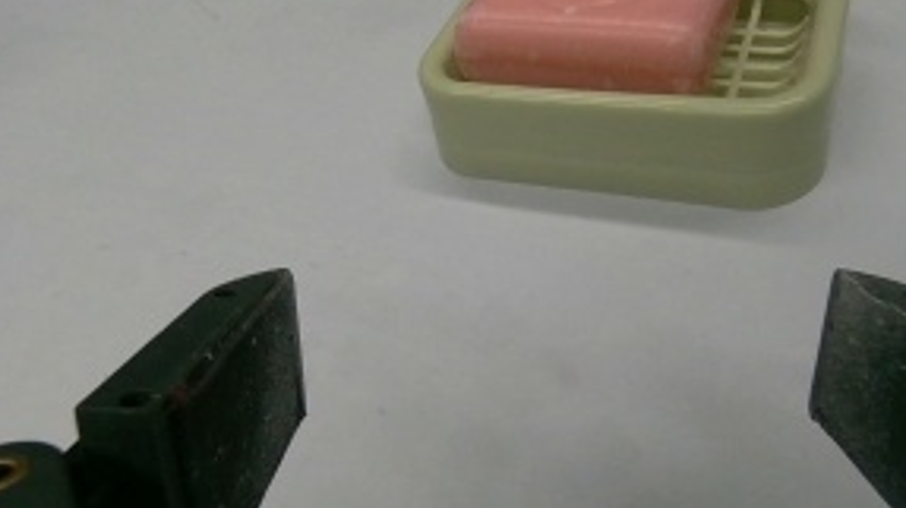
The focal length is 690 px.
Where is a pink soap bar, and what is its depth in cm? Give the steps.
Pixel: (591, 14)
Edge pixels: (469, 8), (731, 19)
Size in pixels = √((731 − 469)² + (19 − 8)²) = 262 px
True size ≈ 7.6 cm
Distance = focal length × true size ÷ size in pixels = 690 × 7.6 ÷ 262 = 20.0 cm
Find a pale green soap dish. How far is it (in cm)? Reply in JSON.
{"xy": [727, 146], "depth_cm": 18.0}
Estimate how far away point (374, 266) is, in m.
0.212
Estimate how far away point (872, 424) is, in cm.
8.7
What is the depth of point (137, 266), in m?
0.239
